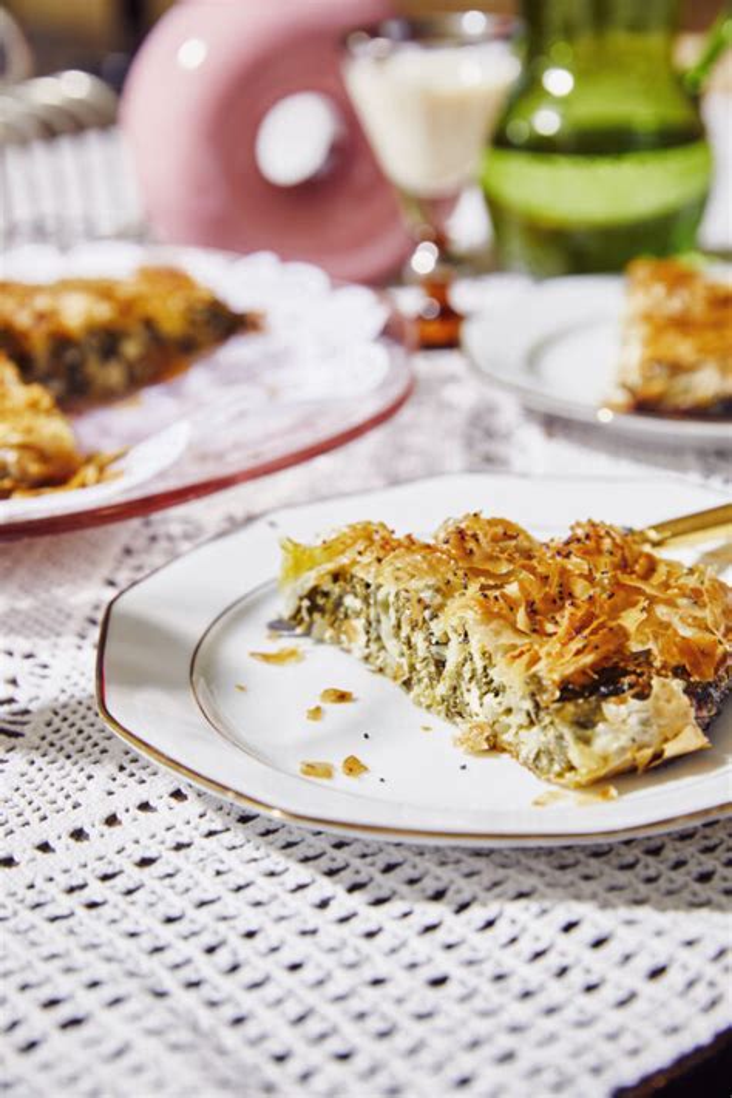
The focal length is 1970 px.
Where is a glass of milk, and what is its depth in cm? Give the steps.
Pixel: (430, 113)
Endpoints: (433, 311), (436, 17)
Span in pixels = sqrt((436 - 433)^2 + (311 - 17)^2) = 294 px
Physical span: about 14.2 cm
Depth = focal length * physical span / span in pixels = 1970 * 14.2 / 294 = 95.1 cm
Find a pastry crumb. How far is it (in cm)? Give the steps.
Pixel: (575, 796)
Endpoints: (532, 802), (616, 793)
Span in pixels = sqrt((616 - 532)^2 + (802 - 793)^2) = 84 px
Physical span: about 2.3 cm
Depth = focal length * physical span / span in pixels = 1970 * 2.3 / 84 = 53.9 cm
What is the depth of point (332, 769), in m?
0.539
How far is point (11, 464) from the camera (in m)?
0.708
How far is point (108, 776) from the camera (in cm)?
56.3
